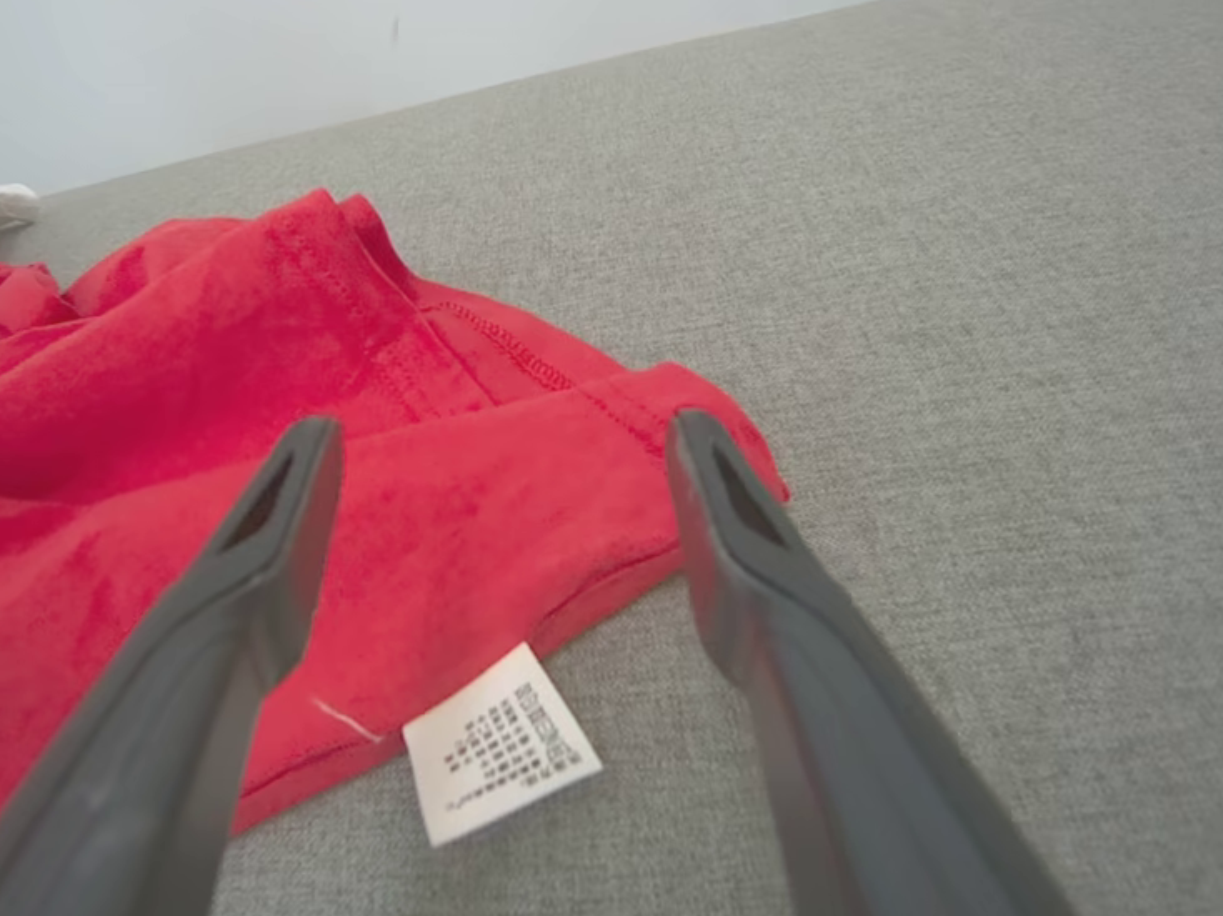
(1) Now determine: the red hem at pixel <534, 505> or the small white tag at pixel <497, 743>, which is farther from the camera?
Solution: the red hem
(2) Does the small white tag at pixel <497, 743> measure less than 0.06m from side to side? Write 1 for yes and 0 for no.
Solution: 1
